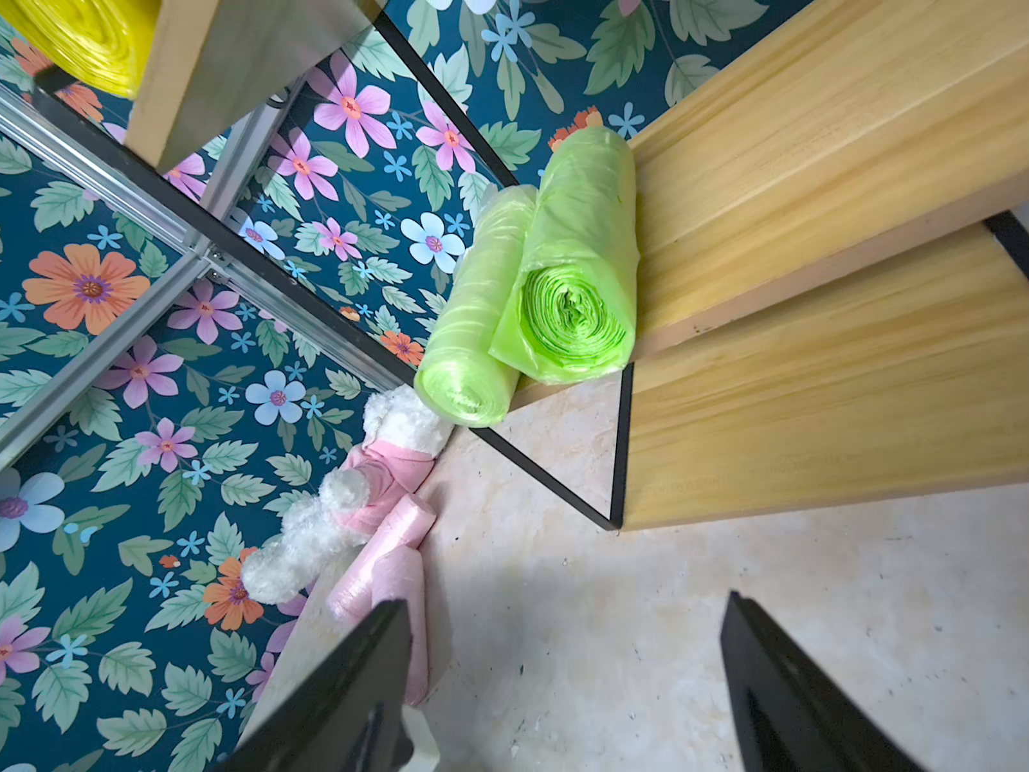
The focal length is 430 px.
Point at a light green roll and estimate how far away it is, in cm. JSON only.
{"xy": [462, 381], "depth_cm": 20.1}
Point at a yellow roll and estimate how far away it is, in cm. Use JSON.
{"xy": [93, 36], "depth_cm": 13.5}
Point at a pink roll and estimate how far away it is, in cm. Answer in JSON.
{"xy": [411, 518], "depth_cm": 50.6}
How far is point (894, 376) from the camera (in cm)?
26.9
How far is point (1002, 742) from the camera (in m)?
0.176
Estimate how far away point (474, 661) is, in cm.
37.5
